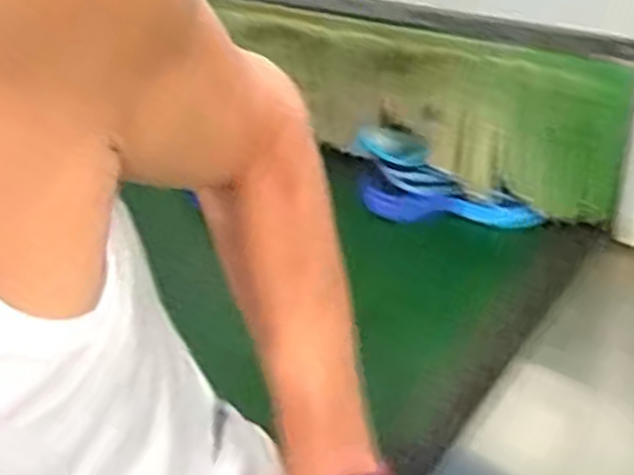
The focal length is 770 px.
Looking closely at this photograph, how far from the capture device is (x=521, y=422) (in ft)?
4.044

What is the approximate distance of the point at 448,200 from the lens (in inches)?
40.86

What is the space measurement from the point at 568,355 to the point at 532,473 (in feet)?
0.722

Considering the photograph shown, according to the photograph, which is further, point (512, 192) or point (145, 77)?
point (512, 192)

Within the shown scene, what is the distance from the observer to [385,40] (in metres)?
1.027

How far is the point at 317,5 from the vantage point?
1.052m

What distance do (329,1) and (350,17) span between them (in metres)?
0.037

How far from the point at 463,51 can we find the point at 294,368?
65.7 cm

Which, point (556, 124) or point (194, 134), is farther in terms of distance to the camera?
point (556, 124)

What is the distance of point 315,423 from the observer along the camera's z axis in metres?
0.414

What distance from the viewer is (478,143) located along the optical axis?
1011mm

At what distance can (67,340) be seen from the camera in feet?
0.829

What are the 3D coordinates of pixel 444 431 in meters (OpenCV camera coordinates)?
(0.139, 0.212, 0.836)

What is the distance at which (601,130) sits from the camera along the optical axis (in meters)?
0.904

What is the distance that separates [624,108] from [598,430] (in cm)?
53.5

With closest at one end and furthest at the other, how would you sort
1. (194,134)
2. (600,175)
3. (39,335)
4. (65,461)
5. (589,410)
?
(39,335), (65,461), (194,134), (600,175), (589,410)

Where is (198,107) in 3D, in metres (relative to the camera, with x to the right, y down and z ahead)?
(-0.051, -0.056, 0.327)

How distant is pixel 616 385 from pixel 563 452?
0.485 feet

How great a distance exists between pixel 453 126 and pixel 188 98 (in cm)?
74.8

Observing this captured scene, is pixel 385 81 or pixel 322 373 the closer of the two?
pixel 322 373

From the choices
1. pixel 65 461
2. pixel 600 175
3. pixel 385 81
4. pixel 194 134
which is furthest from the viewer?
pixel 385 81

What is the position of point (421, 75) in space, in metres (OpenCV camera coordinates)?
(0.140, -0.216, 1.020)

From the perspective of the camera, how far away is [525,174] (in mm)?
993
